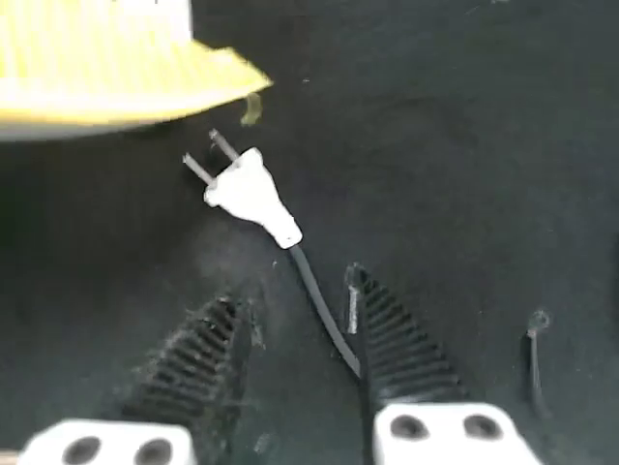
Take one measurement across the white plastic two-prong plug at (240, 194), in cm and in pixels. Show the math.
Real size ≈ 2.3 cm
Edges: (220, 206), (272, 177)
Size in the image = √((272 - 220)² + (206 - 177)²) = 60 px
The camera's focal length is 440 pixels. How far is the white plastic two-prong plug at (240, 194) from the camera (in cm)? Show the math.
Depth = focal length × real size / size in the image = 440 × 2.3 / 60 = 16.9 cm
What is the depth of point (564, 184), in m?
0.193
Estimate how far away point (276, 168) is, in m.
0.169
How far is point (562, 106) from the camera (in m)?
0.186
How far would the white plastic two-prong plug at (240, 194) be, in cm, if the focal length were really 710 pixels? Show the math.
Depth = focal length × real size / size in the image = 710 × 2.3 / 60 = 27.2 cm
